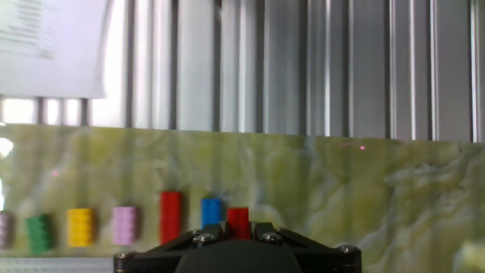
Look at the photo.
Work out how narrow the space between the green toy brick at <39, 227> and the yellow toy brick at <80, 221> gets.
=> 2 cm
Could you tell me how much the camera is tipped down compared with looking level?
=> 87 degrees
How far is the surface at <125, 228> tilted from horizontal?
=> 4 degrees
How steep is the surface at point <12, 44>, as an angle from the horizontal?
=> 1 degree
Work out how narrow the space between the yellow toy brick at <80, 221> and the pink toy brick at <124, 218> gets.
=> 2 cm
